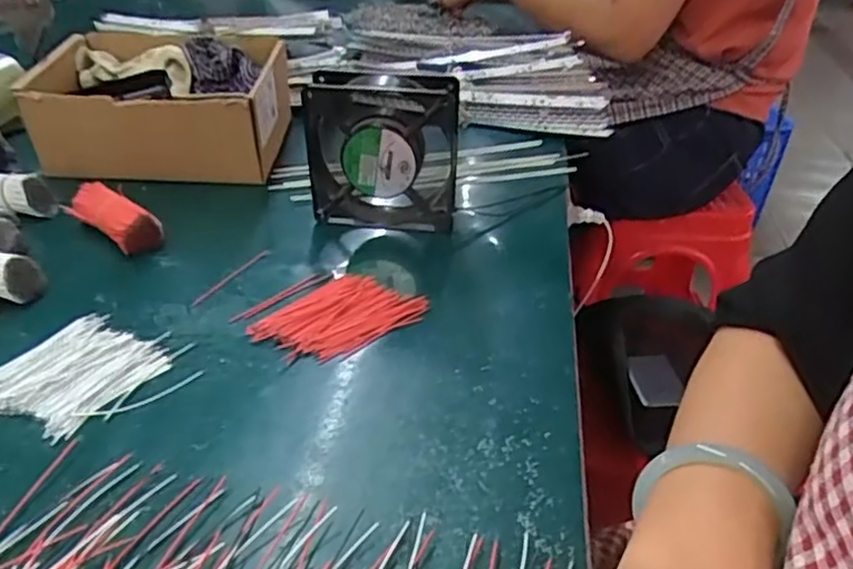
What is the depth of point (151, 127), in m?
0.630
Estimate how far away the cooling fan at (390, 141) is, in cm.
56.4
